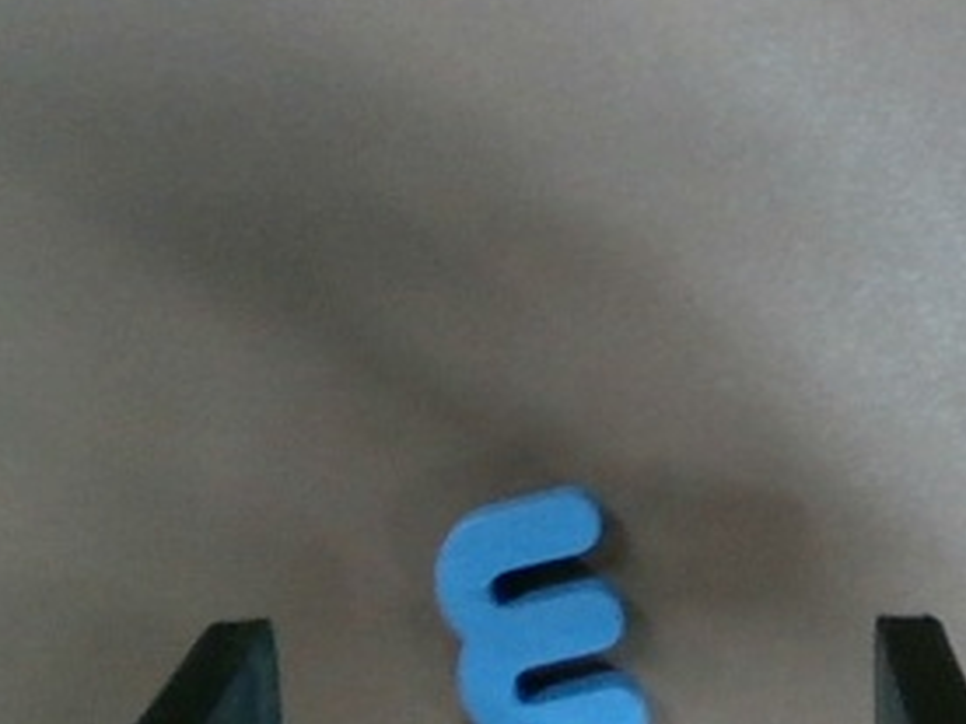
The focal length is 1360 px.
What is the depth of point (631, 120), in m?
0.198
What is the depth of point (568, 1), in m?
0.199
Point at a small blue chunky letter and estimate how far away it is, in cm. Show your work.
Location: (530, 613)
Endpoints: (464, 651), (624, 613)
Size in pixels = √((624 − 464)² + (651 − 613)²) = 164 px
True size ≈ 2.2 cm
Distance = focal length × true size ÷ size in pixels = 1360 × 2.2 ÷ 164 = 18.2 cm
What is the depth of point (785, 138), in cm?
19.8
